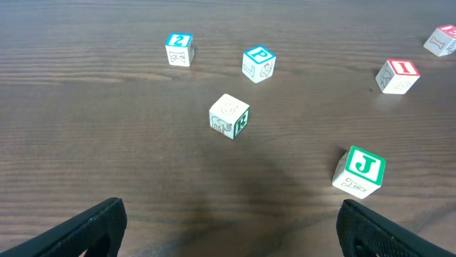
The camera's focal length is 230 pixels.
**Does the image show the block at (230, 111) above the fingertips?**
yes

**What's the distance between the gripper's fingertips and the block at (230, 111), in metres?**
approx. 0.143 m

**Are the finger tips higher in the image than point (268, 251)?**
yes

